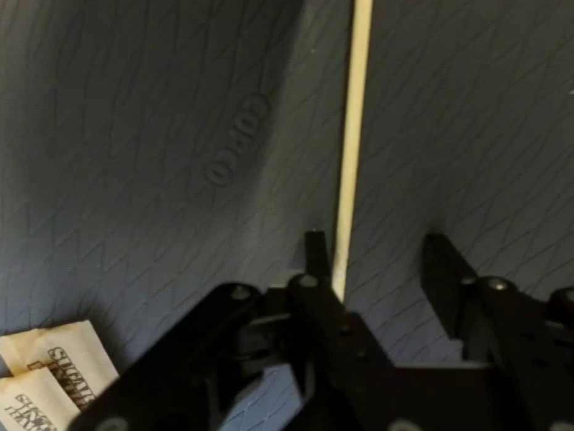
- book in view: false
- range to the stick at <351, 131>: 15.6 cm
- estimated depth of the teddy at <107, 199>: no teddy in view
